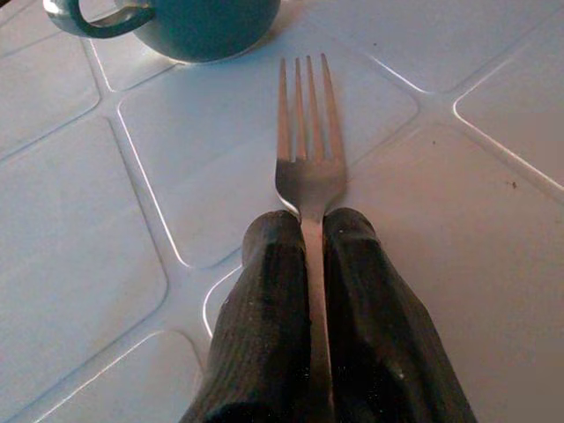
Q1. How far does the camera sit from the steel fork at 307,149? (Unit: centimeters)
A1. 13.1 cm

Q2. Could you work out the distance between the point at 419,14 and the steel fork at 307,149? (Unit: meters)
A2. 0.095 m

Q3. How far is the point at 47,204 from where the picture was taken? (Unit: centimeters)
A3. 13.7 cm

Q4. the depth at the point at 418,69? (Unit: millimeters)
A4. 146 mm

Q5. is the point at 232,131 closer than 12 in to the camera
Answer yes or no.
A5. yes

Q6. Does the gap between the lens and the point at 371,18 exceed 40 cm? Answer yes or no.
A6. no

